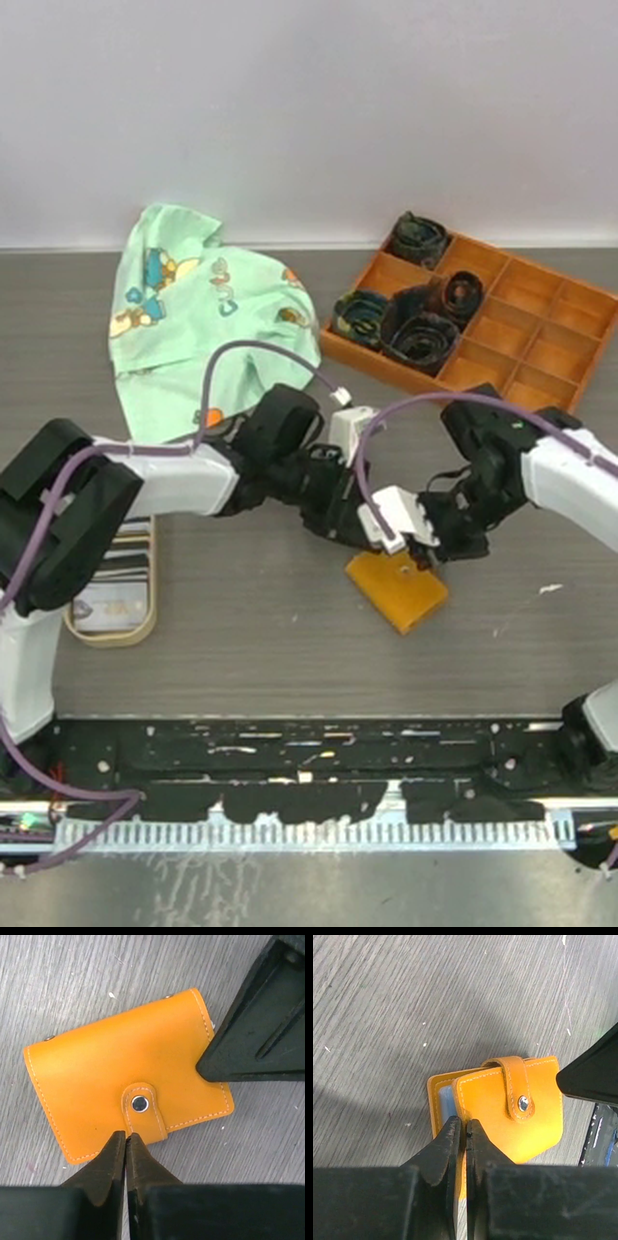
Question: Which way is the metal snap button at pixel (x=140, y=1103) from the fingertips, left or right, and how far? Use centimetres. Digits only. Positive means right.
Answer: 0.9

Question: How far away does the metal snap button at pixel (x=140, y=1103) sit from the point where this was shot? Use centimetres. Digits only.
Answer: 16.5

